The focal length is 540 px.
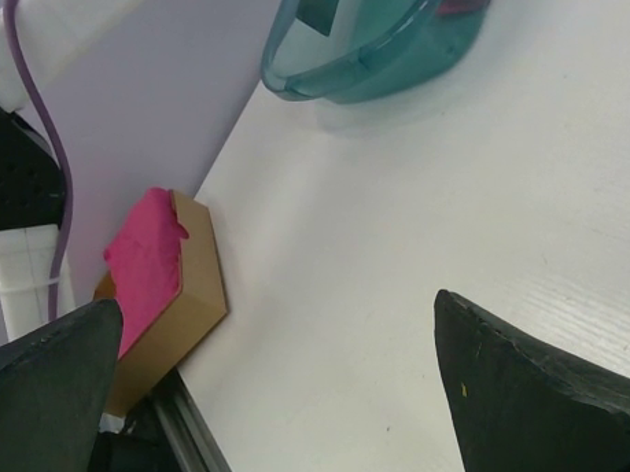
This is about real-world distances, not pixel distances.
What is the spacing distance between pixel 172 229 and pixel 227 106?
23.9 cm

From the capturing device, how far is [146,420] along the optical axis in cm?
61.3

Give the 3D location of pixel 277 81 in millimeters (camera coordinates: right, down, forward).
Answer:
(-37, -153, 537)

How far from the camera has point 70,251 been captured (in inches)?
28.95

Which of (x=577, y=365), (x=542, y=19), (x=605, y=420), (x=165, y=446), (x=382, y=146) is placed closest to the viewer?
(x=605, y=420)

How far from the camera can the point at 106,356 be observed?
13.5 cm

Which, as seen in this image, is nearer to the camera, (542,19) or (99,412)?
(99,412)

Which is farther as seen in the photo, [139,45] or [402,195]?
[139,45]

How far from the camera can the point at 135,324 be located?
0.588 m

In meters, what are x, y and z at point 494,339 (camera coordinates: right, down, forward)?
(0.035, 0.020, 0.107)

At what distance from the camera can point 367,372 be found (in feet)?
1.347

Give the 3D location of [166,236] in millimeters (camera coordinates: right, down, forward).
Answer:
(-171, 1, 619)

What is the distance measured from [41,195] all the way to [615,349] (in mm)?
399

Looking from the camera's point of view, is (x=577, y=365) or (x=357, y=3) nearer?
(x=577, y=365)

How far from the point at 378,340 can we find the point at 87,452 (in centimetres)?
31.1

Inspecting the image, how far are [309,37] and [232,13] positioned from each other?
187 mm

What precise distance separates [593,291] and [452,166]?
0.157 metres

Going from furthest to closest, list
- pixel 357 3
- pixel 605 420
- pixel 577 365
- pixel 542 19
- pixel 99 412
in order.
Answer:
pixel 357 3, pixel 542 19, pixel 99 412, pixel 577 365, pixel 605 420

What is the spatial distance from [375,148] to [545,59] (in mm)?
165

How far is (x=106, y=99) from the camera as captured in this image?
0.695 meters

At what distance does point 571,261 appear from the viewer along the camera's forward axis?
12.92 inches

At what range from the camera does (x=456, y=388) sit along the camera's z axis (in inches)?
5.16

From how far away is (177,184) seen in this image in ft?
2.558
